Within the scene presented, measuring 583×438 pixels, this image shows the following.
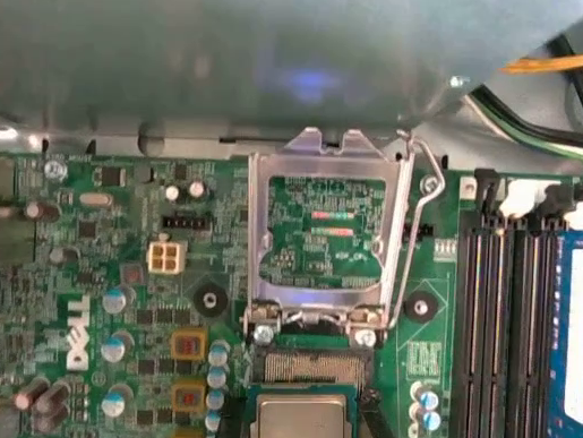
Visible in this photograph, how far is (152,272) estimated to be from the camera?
0.155 metres

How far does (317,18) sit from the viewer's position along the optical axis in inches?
2.64

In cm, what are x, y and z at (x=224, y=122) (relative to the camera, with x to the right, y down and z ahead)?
(-2.0, -2.9, 13.7)

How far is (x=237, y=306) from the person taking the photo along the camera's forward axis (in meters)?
0.156

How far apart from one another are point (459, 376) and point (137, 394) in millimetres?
115

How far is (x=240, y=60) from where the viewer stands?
0.086 meters

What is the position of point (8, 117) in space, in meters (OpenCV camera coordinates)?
(-0.091, -0.033, 0.141)

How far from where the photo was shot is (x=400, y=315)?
0.160m

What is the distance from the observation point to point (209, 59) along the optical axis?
0.085 m

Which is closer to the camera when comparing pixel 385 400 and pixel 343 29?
pixel 343 29

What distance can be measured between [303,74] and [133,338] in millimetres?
112

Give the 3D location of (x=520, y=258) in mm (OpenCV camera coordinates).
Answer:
(80, 14, 158)

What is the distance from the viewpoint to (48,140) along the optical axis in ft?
0.538

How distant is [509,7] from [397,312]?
110 millimetres

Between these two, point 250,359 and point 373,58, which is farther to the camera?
point 250,359

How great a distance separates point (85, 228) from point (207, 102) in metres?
0.072

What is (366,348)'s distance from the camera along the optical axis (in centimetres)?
15.8

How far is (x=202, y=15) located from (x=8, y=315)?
13.8cm

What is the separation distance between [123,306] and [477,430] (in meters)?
0.132

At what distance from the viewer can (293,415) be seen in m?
0.145
